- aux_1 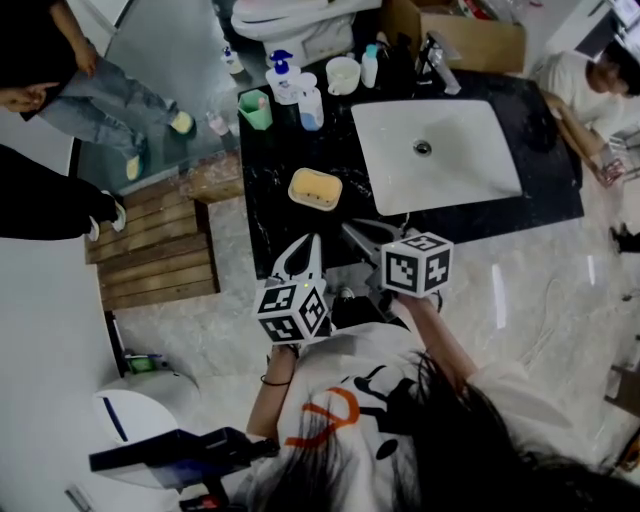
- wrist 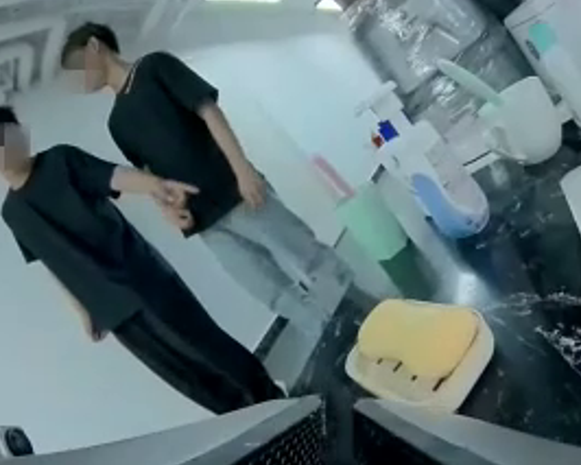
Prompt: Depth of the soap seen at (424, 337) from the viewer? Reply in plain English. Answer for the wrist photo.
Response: Measured from the camera, the soap seen at (424, 337) is 0.6 feet away.

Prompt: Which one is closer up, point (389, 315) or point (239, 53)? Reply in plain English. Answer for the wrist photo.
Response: Between point (389, 315) and point (239, 53), the one closer to the camera is point (389, 315).

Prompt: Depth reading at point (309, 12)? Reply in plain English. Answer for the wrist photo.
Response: Seen from the camera, point (309, 12) lies at a depth of 12.7 feet.

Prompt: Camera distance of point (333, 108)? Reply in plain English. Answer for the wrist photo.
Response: Looking through the camera, point (333, 108) is about 11.5 feet away.

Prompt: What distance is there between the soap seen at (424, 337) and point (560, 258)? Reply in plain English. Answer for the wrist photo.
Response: A string stretched from the soap seen at (424, 337) to point (560, 258) would measure 0.4 feet.

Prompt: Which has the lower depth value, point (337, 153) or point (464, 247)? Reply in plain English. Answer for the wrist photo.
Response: In the comparison between point (337, 153) and point (464, 247), the closer to the camera is point (464, 247).

